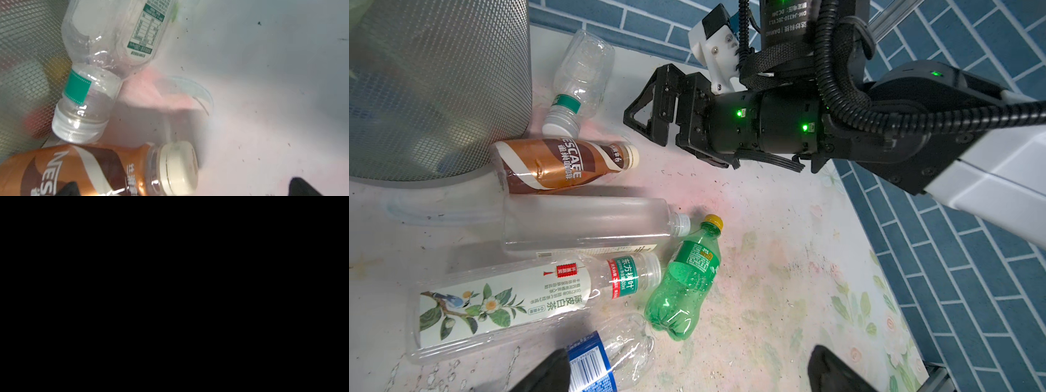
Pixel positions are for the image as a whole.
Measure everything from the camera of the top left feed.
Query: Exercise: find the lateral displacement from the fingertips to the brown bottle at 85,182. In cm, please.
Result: left: 6.4 cm
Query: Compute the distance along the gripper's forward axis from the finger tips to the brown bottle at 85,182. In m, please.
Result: 0.035 m
